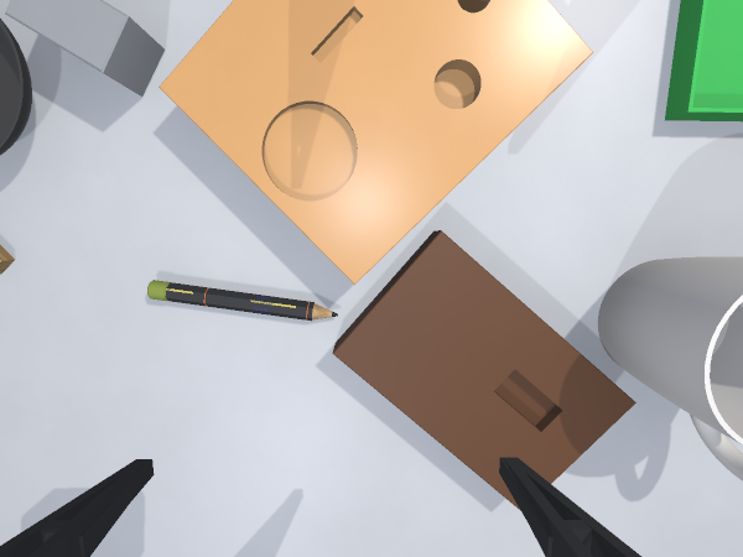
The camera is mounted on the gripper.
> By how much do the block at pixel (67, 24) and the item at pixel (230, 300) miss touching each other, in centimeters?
10
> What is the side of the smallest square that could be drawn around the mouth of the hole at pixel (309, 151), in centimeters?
4
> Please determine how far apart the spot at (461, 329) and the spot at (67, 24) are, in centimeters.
23
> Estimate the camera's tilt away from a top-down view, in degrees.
6
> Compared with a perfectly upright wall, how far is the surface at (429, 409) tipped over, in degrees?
90
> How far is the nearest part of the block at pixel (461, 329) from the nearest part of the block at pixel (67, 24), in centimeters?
16
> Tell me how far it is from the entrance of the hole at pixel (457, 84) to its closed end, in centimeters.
1
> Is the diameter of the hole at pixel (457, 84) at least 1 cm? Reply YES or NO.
YES
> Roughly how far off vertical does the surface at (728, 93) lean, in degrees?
90
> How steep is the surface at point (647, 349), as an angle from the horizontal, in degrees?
87
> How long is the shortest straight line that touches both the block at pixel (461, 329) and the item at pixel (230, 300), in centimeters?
1
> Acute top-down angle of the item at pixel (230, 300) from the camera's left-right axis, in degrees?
8
